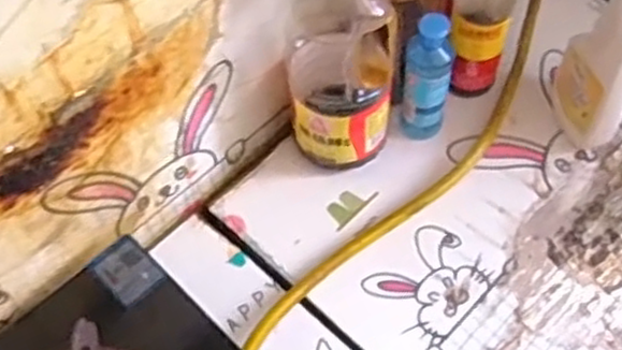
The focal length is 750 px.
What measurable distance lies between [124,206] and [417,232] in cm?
30.2

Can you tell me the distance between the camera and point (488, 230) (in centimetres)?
79.8

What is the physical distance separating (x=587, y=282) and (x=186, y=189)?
0.43 metres

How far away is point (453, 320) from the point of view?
0.76 metres

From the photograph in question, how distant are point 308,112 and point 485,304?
267mm

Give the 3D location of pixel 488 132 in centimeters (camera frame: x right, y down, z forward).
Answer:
(20.2, -4.8, 84.9)

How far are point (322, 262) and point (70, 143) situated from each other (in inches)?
11.18

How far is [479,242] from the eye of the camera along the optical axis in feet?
2.60

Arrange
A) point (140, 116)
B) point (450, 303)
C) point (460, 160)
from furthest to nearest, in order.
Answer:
1. point (460, 160)
2. point (450, 303)
3. point (140, 116)

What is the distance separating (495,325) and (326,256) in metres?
0.19

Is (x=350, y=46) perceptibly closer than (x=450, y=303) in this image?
Yes

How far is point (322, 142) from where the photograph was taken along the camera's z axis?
787 mm

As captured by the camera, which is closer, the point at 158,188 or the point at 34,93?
the point at 34,93

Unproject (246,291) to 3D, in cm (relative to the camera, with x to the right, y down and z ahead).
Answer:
(-6.6, 12.0, 77.8)

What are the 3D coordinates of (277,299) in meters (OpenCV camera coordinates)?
(-0.034, 0.127, 0.774)

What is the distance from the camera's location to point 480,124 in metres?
0.86

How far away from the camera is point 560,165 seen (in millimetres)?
839

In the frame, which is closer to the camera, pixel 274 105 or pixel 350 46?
pixel 350 46

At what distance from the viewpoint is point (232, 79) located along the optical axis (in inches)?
29.45

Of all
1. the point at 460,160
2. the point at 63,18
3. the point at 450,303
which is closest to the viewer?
the point at 63,18

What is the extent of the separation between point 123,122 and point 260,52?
0.16 metres

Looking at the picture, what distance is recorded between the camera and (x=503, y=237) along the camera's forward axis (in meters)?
0.79

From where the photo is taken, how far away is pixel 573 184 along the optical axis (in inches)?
32.57
